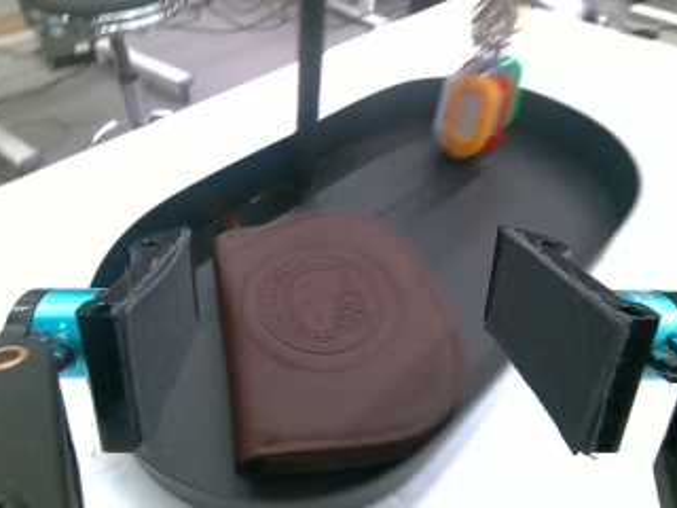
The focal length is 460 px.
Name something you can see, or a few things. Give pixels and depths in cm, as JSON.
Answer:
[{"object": "tray", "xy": [584, 159], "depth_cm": 27.6}]

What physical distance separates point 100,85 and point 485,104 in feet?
5.715

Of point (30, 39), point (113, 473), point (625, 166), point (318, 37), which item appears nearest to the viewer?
point (113, 473)

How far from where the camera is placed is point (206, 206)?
0.226 m

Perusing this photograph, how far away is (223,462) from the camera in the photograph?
0.158m

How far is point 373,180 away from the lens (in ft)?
0.894

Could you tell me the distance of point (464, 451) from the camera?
171 mm

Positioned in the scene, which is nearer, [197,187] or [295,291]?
[295,291]

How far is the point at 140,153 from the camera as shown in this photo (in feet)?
0.964

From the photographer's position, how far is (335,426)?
0.478 ft

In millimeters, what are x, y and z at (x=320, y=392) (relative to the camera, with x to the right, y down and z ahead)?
(-6, 46, 152)

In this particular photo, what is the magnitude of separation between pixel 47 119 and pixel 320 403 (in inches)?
66.62

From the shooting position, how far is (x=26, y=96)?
5.028ft

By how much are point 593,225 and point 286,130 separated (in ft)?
0.654

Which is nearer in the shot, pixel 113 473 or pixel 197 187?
pixel 113 473

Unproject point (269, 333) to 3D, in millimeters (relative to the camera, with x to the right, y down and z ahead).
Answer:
(-25, 29, 166)

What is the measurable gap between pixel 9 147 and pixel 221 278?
1.408 metres

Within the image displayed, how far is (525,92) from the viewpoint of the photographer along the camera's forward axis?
296mm
